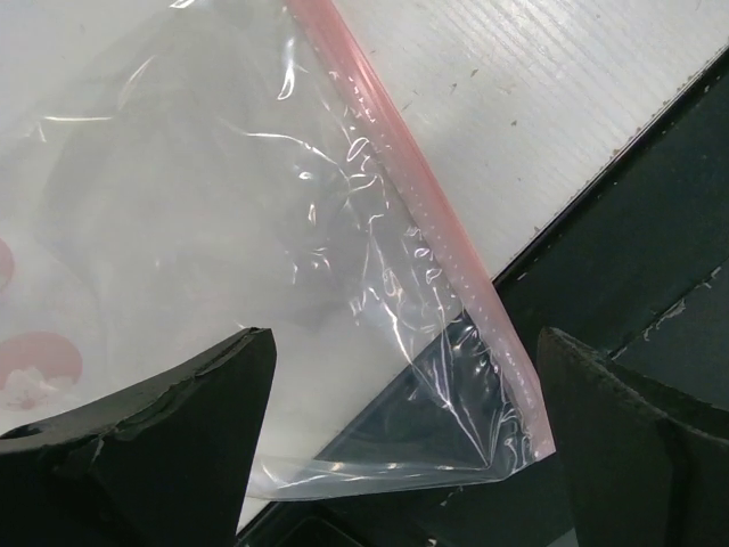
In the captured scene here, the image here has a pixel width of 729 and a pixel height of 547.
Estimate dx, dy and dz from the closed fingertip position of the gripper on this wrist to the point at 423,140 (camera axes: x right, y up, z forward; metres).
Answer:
(0.016, 0.077, 0.060)

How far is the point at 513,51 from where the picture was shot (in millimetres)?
189

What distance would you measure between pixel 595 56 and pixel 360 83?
0.311 ft

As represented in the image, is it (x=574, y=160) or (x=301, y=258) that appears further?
(x=301, y=258)

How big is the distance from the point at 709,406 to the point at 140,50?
0.25 m

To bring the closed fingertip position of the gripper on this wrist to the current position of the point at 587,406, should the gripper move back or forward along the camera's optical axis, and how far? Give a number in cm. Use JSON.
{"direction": "back", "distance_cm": 4.9}

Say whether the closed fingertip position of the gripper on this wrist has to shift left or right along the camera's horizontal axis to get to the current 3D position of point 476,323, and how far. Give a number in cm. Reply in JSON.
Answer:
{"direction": "right", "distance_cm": 4.3}

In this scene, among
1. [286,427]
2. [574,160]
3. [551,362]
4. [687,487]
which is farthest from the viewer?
[286,427]

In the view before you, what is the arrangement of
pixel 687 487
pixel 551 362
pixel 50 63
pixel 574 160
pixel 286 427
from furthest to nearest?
pixel 286 427 → pixel 50 63 → pixel 574 160 → pixel 551 362 → pixel 687 487

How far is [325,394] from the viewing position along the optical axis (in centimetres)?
26.8

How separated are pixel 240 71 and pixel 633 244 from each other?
0.19 m

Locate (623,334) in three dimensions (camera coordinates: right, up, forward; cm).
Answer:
(12.2, -2.9, 22.0)

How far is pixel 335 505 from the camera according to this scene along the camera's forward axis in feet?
0.98

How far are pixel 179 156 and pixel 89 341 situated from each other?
5.01 inches

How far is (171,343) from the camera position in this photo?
27.6 centimetres

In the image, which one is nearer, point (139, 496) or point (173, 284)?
point (139, 496)

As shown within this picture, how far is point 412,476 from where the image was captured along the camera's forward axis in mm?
269

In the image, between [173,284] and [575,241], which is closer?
[575,241]

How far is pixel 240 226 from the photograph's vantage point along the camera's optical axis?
0.795ft

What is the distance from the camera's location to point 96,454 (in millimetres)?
68

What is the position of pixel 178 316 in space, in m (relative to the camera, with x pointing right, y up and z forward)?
(-0.100, -0.023, 0.269)

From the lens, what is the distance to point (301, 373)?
26.6cm

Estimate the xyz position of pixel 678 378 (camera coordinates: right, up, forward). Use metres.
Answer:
(0.151, -0.051, 0.222)

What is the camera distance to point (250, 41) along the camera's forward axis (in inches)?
8.30

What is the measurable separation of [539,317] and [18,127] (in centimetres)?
26.8

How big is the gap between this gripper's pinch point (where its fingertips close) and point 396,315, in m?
0.09

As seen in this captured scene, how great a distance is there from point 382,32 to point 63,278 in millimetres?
213
